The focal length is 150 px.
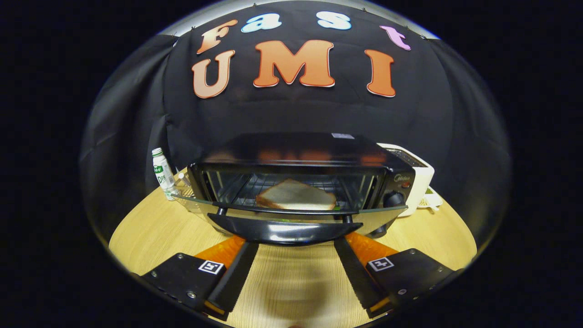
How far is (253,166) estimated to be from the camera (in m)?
0.165

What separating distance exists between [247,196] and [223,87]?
60.8cm

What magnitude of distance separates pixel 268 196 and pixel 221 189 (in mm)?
79

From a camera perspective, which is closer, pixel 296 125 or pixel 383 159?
pixel 383 159

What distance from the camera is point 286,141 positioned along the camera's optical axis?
0.832ft

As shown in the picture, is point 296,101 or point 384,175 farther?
point 296,101

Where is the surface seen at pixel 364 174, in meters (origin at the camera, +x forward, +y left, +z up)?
(0.164, -0.081, -0.006)

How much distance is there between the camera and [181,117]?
0.616 m

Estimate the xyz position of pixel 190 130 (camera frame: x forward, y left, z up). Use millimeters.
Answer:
(653, 594, 258)

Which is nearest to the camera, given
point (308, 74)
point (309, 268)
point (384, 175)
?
point (384, 175)

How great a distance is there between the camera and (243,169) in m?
0.167

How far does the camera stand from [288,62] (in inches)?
18.37

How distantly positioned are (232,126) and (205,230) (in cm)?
54.8

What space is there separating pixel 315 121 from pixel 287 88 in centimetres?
20.2

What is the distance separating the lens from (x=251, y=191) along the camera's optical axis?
0.326 meters

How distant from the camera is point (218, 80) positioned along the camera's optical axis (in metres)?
0.520

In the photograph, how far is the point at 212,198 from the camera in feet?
0.650

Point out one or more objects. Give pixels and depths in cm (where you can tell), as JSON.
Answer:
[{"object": "bottle", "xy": [162, 173]}, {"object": "white appliance", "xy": [419, 178], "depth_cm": 23.5}, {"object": "rack", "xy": [271, 181]}, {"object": "knob", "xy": [394, 198], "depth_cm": 16.9}, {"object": "worktop", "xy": [150, 228]}, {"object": "bread", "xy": [296, 197], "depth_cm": 22.5}]
